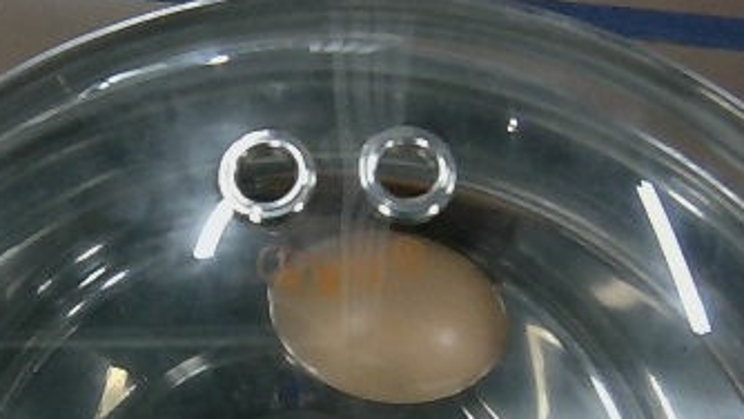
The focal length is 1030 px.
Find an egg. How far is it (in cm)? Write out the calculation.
Position in the image: (386, 315)
Edges: (270, 317), (506, 317)
Span in pixels = 506 - 270 = 236 px
True span ~ 6.0 cm
Depth = focal length * true span / span in pixels = 1030 * 6.0 / 236 = 26.2 cm
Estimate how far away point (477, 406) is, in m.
0.279
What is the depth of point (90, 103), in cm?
20.7
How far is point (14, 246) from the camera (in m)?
0.224
